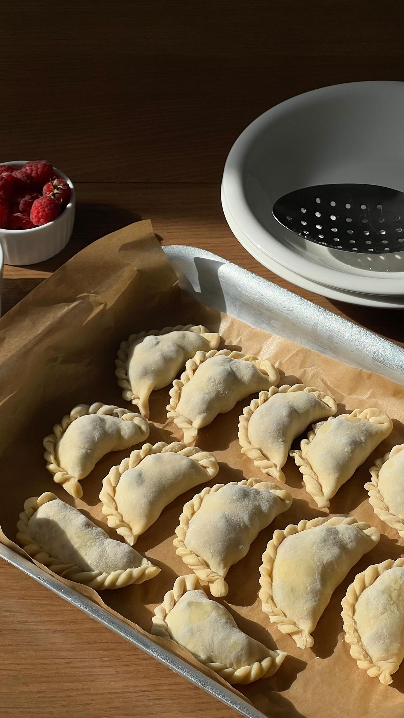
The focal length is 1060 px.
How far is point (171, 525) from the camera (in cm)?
66.7
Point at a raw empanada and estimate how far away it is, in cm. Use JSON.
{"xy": [78, 546], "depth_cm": 63.6}
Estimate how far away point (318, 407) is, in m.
0.707
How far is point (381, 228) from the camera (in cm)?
74.6
